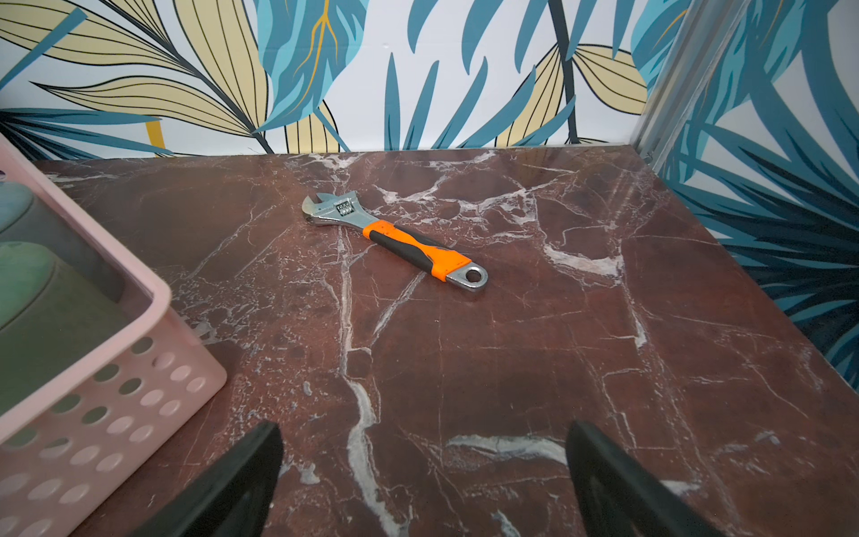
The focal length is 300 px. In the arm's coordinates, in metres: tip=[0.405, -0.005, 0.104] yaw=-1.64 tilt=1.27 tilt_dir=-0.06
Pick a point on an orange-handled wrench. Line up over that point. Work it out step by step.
Orange-handled wrench: pixel (436, 260)
Spot straight below the gripper: (426, 501)
Error right in the image ≈ 0.009 m
Error up in the image ≈ 0.148 m
Image right, in the arm's axes = (cos(yaw), sin(yaw)) = (cos(-1.64), sin(-1.64)) = (-0.069, -0.998)
Image up, in the arm's axes = (-sin(yaw), cos(yaw)) = (0.998, -0.069)
Move = error right · image right + error up · image up = 0.009 · (-0.069, -0.998) + 0.148 · (0.998, -0.069) = (0.147, -0.019) m
New position = tip + move = (0.405, -0.005) + (0.147, -0.019) = (0.552, -0.024) m
Length of the move = √(0.147² + (-0.019)²) = 0.148 m
Lined up before moving (within 0.02 m)? 0.148 ≥ 0.02, so no
